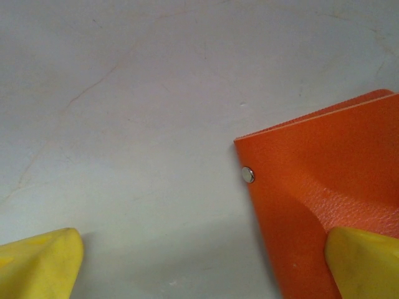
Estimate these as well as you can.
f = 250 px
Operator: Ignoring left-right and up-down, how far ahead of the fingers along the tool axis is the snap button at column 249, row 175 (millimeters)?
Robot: 9 millimeters
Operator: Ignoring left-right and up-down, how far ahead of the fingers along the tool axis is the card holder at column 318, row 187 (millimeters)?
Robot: 5 millimeters
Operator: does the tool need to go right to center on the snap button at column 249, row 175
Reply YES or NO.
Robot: YES
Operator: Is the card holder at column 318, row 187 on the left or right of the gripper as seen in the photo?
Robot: right
